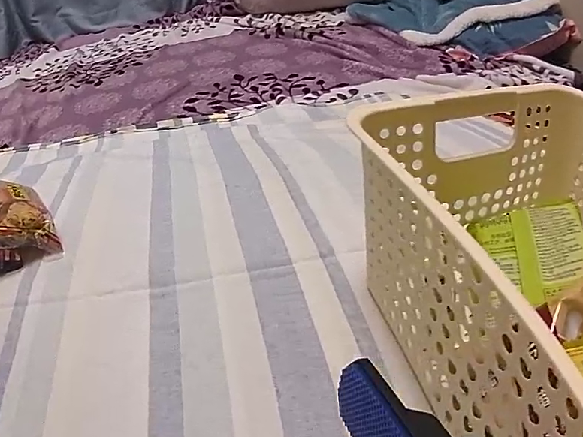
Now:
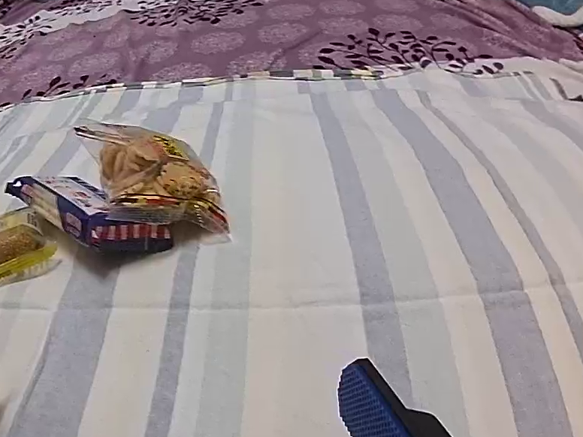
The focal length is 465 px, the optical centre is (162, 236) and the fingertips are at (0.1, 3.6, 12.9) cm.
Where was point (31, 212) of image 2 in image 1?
out of view
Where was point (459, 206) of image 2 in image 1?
[248, 209]
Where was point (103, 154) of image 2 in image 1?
out of view
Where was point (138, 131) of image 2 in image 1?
out of view
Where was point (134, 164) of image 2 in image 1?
out of view
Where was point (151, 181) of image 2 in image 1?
[1, 217]
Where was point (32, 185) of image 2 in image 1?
out of view
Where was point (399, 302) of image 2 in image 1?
[179, 285]
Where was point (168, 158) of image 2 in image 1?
[14, 200]
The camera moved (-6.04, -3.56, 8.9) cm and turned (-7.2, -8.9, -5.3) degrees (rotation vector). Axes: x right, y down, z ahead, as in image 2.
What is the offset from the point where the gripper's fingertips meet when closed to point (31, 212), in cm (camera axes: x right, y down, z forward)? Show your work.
Same point in image 1: out of view, so can't triangulate
Estimated depth ≈ 30.2 cm
Right of the camera ≈ -8.7 cm
Down from the camera ≈ -1.6 cm
Offset = (right, down, depth) - fingertips = (-8.7, -1.6, 30.2) - (0.1, 3.6, 12.9) = (-8.8, -5.2, 17.3) cm
Is that point where the fingertips would close? no
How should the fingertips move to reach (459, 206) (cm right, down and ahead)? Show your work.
Same point in image 1: (248, 209)
Lens distortion: too large to triangulate
Estimated depth ≈ 24.2 cm
Right of the camera ≈ 18.2 cm
Down from the camera ≈ -1.8 cm
Offset = (right, down, depth) - fingertips = (18.2, -1.8, 24.2) - (0.1, 3.6, 12.9) = (18.1, -5.4, 11.3) cm
Is that point where the fingertips would close? no
